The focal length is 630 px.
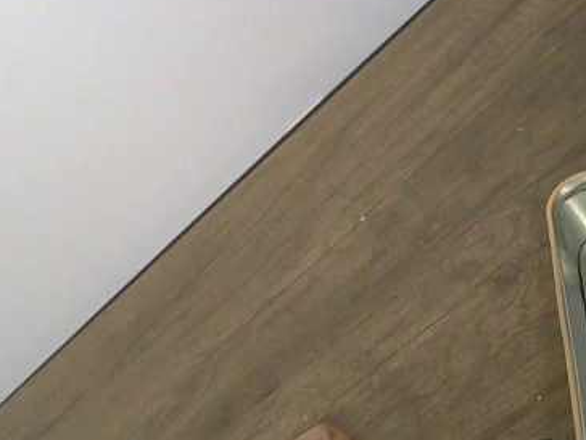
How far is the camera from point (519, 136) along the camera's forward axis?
435 millimetres

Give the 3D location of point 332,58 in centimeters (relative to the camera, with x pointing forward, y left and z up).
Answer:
(64.0, -4.1, 16.1)

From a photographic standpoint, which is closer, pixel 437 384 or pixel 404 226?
pixel 437 384

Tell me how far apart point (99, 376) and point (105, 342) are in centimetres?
3.8

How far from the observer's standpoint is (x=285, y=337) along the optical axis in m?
0.474

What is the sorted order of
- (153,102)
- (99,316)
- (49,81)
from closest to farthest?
(49,81) → (153,102) → (99,316)

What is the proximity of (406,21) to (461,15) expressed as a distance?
9.5cm

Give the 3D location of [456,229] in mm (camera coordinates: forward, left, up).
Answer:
(425, -112, -7)

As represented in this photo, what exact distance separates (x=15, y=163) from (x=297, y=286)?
299 mm

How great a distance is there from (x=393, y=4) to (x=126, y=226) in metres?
0.354

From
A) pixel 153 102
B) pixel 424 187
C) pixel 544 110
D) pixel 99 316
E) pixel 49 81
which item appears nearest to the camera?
pixel 544 110

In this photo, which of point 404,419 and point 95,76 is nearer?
point 404,419

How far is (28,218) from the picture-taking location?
2.071 feet

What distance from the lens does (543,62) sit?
1.511 ft

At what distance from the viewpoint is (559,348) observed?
0.331 metres

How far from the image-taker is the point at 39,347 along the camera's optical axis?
71.5 centimetres

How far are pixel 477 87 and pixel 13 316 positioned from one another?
52.6cm

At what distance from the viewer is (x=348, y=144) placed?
56.0cm

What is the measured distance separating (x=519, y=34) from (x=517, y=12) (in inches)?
1.13

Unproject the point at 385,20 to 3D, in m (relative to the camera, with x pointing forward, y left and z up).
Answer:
(0.635, -0.093, 0.199)

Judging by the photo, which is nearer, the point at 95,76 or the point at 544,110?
the point at 544,110

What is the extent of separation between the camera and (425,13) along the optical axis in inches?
23.42

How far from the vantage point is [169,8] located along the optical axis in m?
0.571
